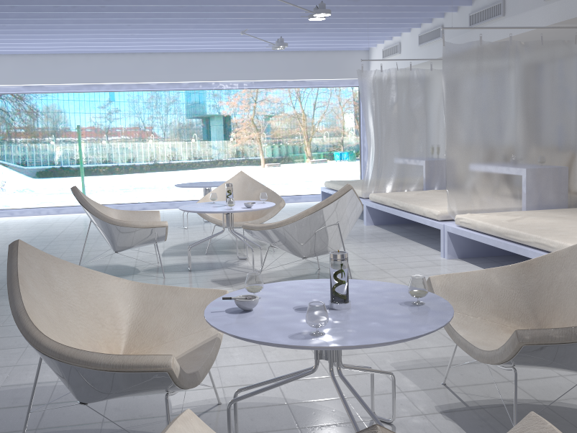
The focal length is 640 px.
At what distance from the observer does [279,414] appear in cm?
257

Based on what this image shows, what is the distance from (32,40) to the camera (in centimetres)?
838

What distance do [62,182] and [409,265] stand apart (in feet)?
26.2

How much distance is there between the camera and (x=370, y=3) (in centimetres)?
674

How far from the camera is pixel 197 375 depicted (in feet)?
7.18

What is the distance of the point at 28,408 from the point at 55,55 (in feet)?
26.7

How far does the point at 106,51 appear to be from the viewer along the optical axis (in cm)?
957

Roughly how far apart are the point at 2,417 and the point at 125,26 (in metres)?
5.95

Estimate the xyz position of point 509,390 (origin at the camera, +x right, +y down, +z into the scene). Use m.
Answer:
(0.94, 0.74, 2.76)

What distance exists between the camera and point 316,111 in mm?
12153

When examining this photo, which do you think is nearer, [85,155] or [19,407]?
[19,407]

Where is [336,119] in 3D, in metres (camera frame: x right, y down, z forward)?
(0.92, -1.86, 12.25)

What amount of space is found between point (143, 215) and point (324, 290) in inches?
144

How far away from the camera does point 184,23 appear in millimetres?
7397

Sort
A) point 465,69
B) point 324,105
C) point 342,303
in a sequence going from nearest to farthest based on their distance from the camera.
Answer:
point 342,303 → point 465,69 → point 324,105

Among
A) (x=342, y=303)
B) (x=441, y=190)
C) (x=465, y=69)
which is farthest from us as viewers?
(x=441, y=190)

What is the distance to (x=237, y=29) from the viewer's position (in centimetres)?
821

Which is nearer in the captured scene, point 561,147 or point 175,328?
point 175,328

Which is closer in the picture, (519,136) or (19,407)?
(19,407)

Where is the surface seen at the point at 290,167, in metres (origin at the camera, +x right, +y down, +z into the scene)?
(0.03, -0.94, 12.18)

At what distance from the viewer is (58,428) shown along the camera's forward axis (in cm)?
249

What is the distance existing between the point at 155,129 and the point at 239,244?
222 inches

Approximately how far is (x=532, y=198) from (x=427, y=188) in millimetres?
2246
